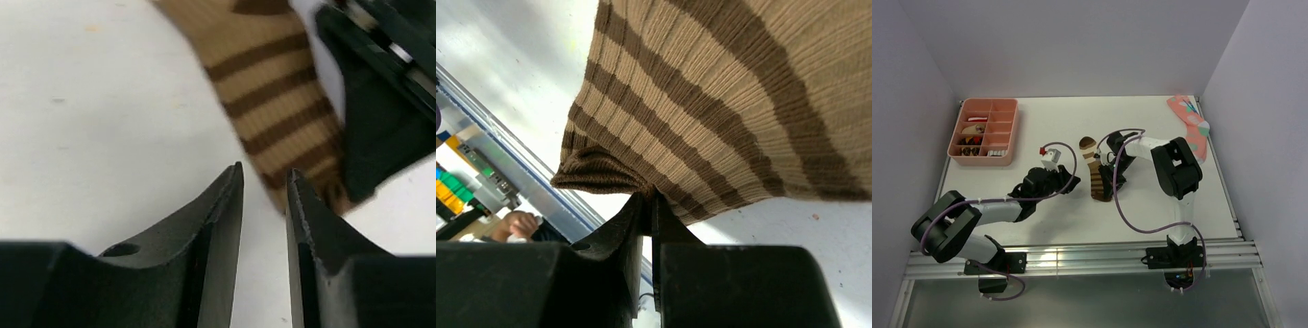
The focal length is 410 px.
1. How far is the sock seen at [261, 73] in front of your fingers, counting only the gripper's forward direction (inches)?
4.3 inches
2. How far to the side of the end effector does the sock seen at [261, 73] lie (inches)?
left by 0.3 inches
